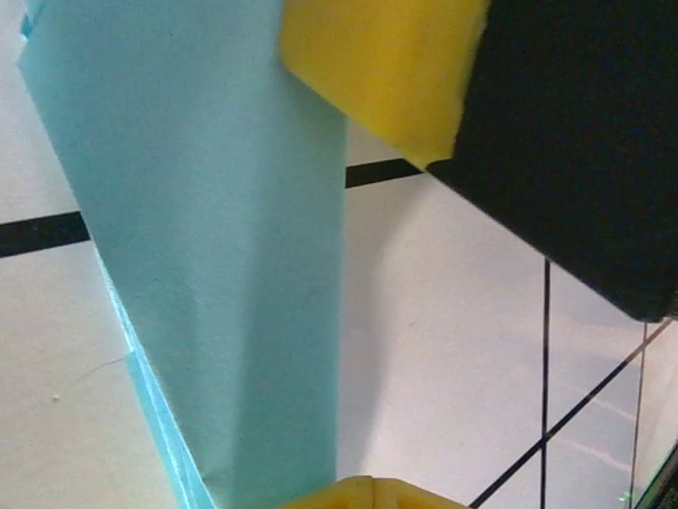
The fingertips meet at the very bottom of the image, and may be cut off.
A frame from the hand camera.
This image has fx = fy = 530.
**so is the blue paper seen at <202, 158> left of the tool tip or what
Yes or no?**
Yes

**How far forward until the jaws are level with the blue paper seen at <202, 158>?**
About 1.1 cm along the axis.

